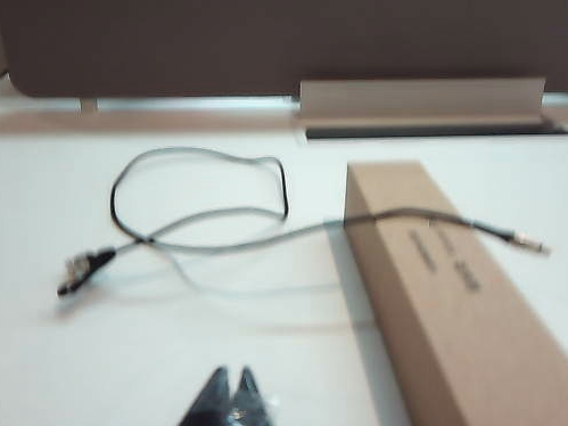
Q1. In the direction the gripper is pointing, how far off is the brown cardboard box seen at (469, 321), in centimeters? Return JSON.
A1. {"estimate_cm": 13.7}

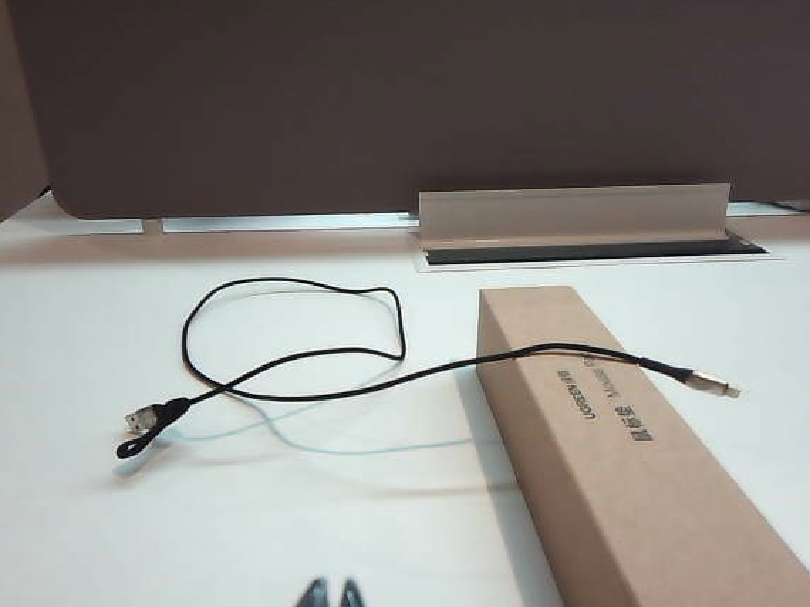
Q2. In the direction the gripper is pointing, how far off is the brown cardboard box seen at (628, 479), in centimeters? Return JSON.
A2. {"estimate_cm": 14.2}

